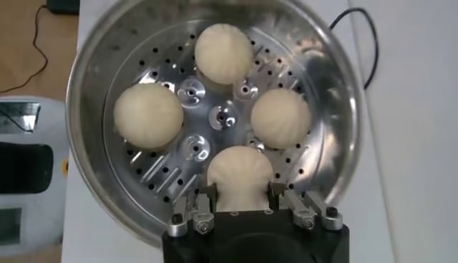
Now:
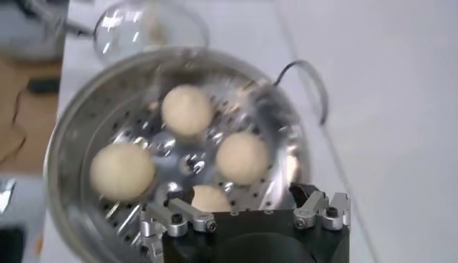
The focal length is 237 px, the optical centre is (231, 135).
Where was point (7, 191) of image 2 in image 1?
[32, 115]
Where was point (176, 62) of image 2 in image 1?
out of view
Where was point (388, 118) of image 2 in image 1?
[444, 91]
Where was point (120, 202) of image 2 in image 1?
[144, 149]
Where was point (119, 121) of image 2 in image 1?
[145, 59]
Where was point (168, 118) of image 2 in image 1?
[201, 61]
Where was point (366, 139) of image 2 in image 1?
[411, 111]
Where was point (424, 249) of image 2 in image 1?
[443, 232]
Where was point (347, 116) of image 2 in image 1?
[396, 83]
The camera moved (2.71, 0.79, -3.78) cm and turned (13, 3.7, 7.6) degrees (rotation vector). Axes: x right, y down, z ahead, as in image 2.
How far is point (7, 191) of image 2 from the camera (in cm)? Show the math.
Same point in image 1: (32, 115)
Lens distortion: small
With the camera's turn undone = (32, 115) rotated by (-13, -3.7, -7.6) degrees = (3, 199)
Parallax in y = 199 - 191 = 8 px, too small to triangulate
Depth by eye ≈ 85.4 cm
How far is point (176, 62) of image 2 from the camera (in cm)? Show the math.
Same point in image 1: out of view, so can't triangulate
Depth by eye ≈ 34.8 cm
